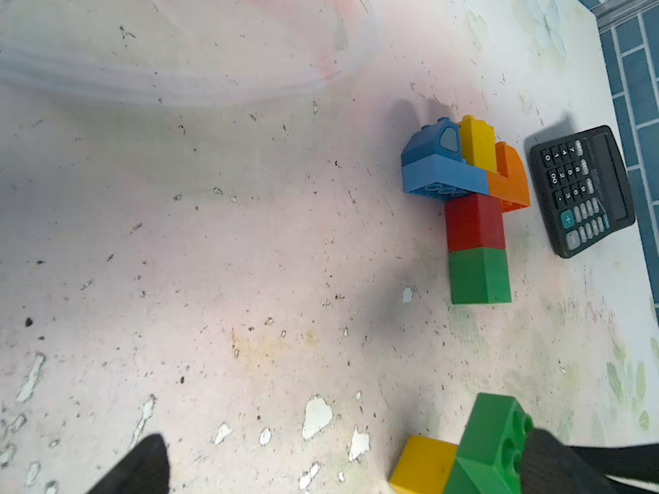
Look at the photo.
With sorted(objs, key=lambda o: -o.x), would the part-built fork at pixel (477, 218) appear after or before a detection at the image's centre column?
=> Before
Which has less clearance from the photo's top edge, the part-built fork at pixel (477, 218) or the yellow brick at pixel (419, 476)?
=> The part-built fork
